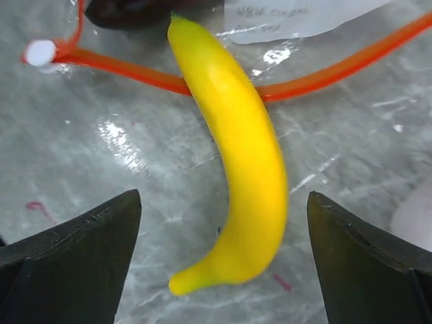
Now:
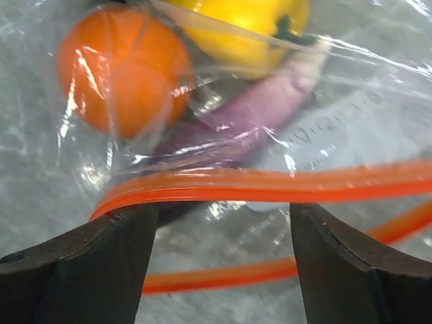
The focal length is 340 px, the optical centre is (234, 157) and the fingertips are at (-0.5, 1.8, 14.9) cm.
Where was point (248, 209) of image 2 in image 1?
[231, 42]
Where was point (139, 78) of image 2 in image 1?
out of view
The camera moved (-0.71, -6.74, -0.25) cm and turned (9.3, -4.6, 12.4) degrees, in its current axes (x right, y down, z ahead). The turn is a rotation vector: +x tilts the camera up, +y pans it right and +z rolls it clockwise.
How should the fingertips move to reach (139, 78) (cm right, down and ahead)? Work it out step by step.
Match in image 1: out of view, so can't triangulate
Depth by eye ≈ 18.0 cm
Right of the camera = (x − centre x) × depth ÷ focal length = (139 − 234) × 18.0 ÷ 340 = -5.0 cm
Down from the camera = (y − centre y) × depth ÷ focal length = (78 − 157) × 18.0 ÷ 340 = -4.2 cm
From the fingertips = (right, down, depth) − fingertips = (-5.0, -4.2, 18.0) − (-0.5, 1.8, 14.9) = (-4.5, -6.0, 3.1) cm
Would closing now pinch that exact spot? no
